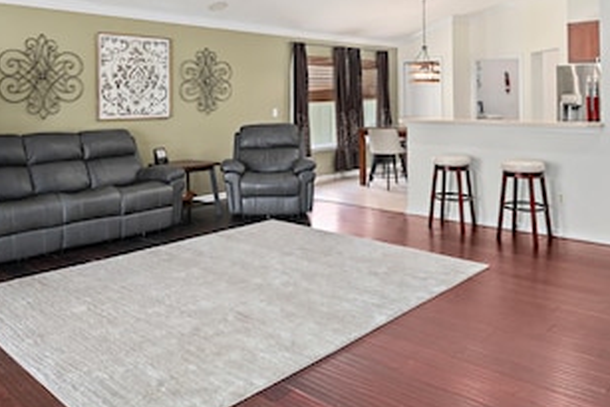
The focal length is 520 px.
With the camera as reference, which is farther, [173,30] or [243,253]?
[173,30]

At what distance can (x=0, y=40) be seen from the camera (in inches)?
195

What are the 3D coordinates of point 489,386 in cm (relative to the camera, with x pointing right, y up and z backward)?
(81, -79, -258)

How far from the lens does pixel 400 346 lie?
9.70 feet

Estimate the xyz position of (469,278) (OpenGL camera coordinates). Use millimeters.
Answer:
(1169, -504, -4022)

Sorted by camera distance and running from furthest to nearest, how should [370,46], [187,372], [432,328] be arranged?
[370,46], [432,328], [187,372]

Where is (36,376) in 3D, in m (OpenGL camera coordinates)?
(-1.30, -0.81, -2.54)

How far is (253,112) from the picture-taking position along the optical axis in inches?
304

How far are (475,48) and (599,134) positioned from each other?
14.9 feet

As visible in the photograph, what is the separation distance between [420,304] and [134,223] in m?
2.94

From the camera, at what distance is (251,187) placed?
589 centimetres

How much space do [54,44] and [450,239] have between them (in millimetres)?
4636

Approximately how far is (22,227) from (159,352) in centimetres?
230

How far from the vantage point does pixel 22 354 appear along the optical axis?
2.74 meters

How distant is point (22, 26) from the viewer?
5076 millimetres

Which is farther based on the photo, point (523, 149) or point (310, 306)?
point (523, 149)

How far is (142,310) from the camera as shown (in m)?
3.31

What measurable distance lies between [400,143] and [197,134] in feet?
10.5

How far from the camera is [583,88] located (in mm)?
6731

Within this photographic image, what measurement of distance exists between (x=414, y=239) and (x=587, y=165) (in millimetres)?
1700

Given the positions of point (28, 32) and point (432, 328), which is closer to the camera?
point (432, 328)

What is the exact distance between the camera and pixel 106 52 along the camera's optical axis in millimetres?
5803

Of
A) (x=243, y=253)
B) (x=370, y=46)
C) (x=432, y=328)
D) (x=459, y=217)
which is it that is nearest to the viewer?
(x=432, y=328)
